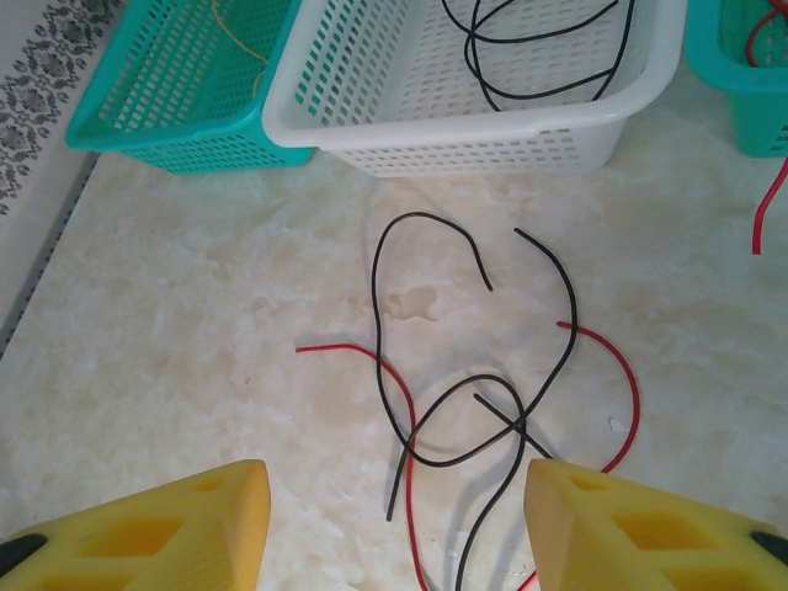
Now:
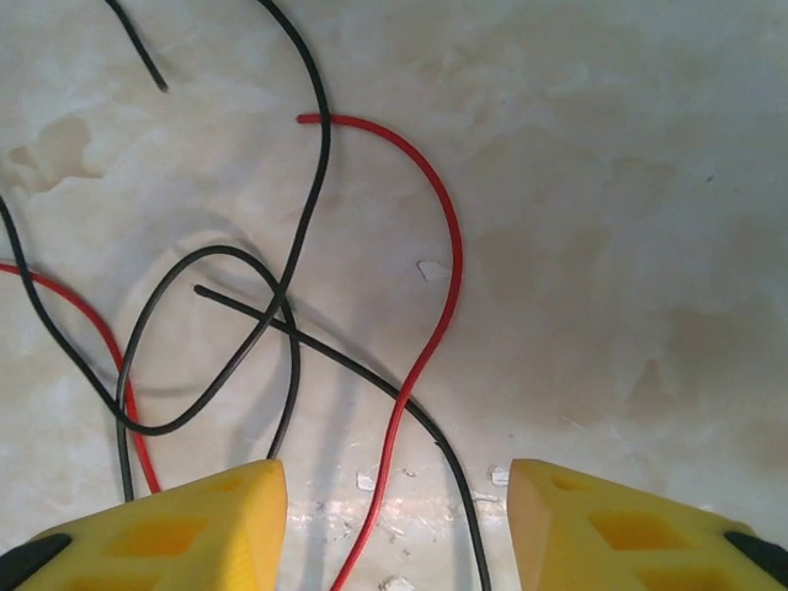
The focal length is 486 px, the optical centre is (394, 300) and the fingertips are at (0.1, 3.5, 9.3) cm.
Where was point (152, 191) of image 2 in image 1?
[462, 336]
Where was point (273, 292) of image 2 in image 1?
[518, 411]
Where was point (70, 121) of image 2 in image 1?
[428, 289]
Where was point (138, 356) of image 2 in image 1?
[426, 423]
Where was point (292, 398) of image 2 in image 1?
[512, 473]
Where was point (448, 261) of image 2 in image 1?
[628, 424]
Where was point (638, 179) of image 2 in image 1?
[760, 410]
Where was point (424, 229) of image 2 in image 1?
[617, 401]
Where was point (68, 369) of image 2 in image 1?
[379, 418]
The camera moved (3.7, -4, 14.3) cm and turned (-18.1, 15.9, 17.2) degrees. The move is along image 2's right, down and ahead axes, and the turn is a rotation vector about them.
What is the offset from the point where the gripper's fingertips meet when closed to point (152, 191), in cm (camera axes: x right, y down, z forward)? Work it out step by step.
Match in image 1: (462, 336)
Lens distortion: small
Without the rotation = (462, 336) rotated by (18.1, -15.9, -17.2) degrees = (311, 180)
Shift in x = 311 - 152 = 159 px
Pixels from centre = 311 - 394 = -83 px
Depth = (focal length × move right - pixels from centre × move ahead) / shift = (486 × 3.7 - (-83) × 14.3) / 159 = (1798.2 - (-1186.9)) / 159 = 2985.1 / 159 = 18.8 cm
Right of the camera ≈ -9.5 cm
Down from the camera ≈ -4.3 cm
From the fingertips = (right, down, depth) - fingertips = (-9.5, -4.3, 18.8) - (0.1, 3.5, 9.3) = (-9.6, -7.8, 9.5) cm
If I closed now, would that point be between the fingertips? no
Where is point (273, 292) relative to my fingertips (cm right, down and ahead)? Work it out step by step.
Match in image 1: (518, 411)
Lens distortion: small
Without the rotation = (518, 411) rotated by (18.1, -15.9, -17.2) degrees = (384, 236)
Shift in x = 384 - 273 = 111 px
Pixels from centre = 384 - 394 = -10 px
Depth = (focal length × move right - pixels from centre × move ahead) / shift = (486 × 3.7 - (-10) × 14.3) / 111 = (1798.2 - (-143)) / 111 = 1941.2 / 111 = 17.5 cm
Right of the camera = (x - centre x) × depth / focal length = (273 - 394) × 17.5 / 486 = -4.4 cm
Down from the camera = (y - centre y) × depth / focal length = (292 - 300) × 17.5 / 486 = -0.3 cm
From the fingertips = (right, down, depth) - fingertips = (-4.4, -0.3, 17.5) - (0.1, 3.5, 9.3) = (-4.5, -3.8, 8.2) cm
If I closed now, would that point be between the fingertips? no
